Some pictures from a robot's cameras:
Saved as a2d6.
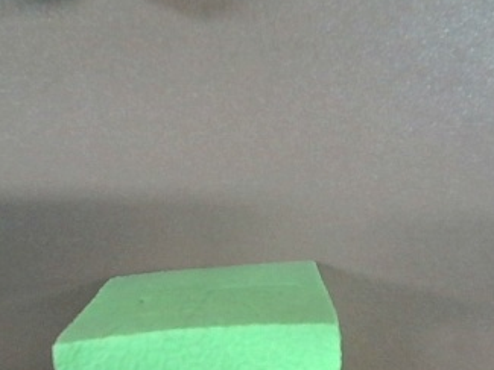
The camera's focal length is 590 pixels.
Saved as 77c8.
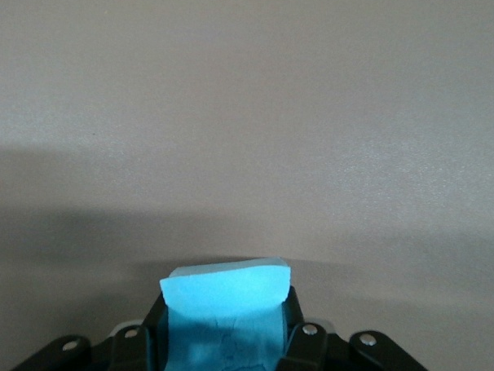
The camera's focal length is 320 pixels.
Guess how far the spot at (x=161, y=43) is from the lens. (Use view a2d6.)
It's 172mm away.

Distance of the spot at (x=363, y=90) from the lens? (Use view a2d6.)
Its depth is about 169mm.

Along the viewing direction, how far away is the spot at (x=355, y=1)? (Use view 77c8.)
Estimated at 200mm.

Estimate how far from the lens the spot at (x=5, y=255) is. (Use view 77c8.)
Somewhere near 202mm.

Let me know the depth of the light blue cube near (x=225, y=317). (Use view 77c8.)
Looks like 131mm.

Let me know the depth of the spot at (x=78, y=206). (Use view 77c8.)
Estimated at 201mm.

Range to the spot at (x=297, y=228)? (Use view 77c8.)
195mm or so.

